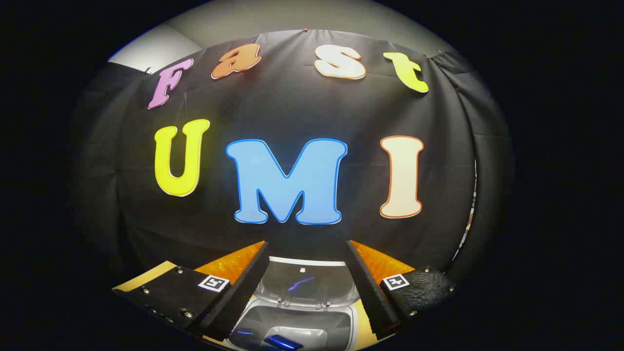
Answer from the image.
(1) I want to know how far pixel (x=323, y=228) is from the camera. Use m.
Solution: 0.435 m
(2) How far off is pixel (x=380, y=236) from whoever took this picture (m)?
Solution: 0.438 m
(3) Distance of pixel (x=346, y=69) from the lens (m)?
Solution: 0.402 m
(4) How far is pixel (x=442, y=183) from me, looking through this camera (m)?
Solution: 0.420 m
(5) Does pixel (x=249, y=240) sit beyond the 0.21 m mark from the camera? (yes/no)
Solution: yes
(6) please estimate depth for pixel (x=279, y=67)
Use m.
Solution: 0.396 m
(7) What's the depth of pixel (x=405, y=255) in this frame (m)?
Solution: 0.443 m
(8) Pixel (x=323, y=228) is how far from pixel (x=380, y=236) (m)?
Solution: 0.196 m
